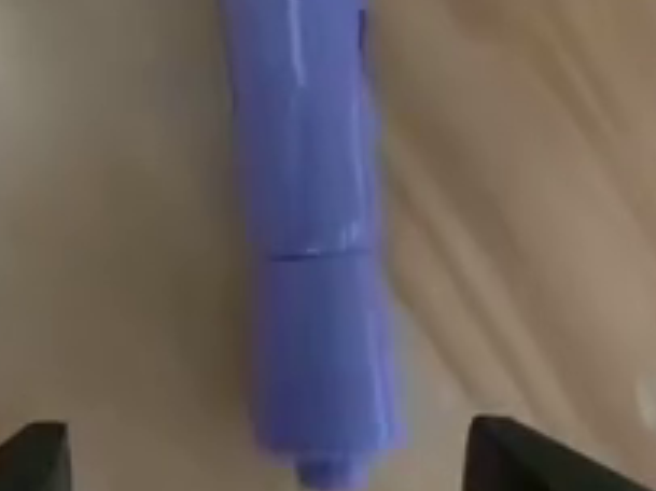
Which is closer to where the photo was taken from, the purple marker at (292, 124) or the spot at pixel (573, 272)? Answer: The purple marker at (292, 124).
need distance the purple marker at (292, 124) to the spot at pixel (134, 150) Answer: 2.2cm.
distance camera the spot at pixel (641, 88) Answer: 14.9cm.
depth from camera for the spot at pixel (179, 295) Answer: 13.4cm.
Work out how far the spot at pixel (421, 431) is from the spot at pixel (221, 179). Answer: 4.3cm.
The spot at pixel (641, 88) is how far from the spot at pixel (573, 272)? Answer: 2.6cm.
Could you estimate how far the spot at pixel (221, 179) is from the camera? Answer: 13.5cm.
